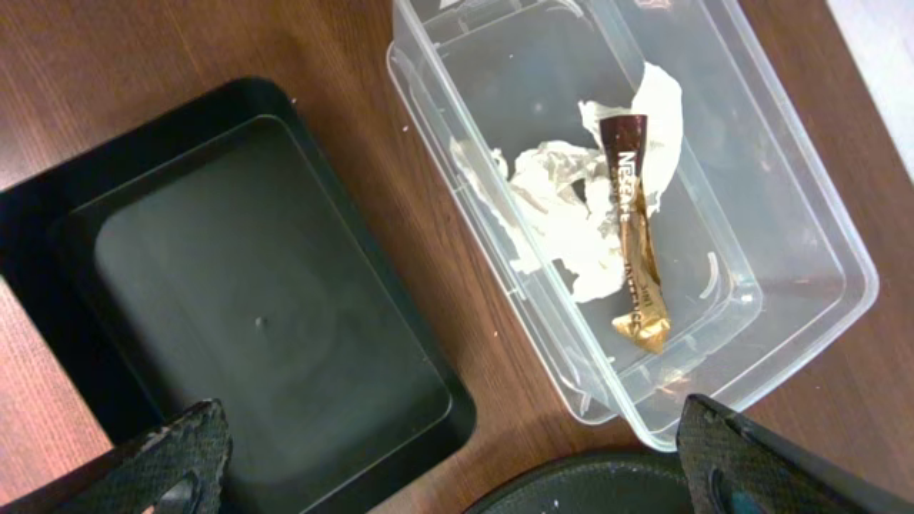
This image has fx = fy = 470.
With the brown wrapper fixed, is moving the gripper to the right what it would take to align them? (yes/no)
=> Yes.
Moving the brown wrapper toward the black tray at pixel <194, 269>: is that a move to the left or to the right in this view?
=> left
Is 400 mm of forward travel enough to carry the fingertips beyond the point where they line up with the black tray at pixel <194, 269>? (yes/no)
=> Yes.
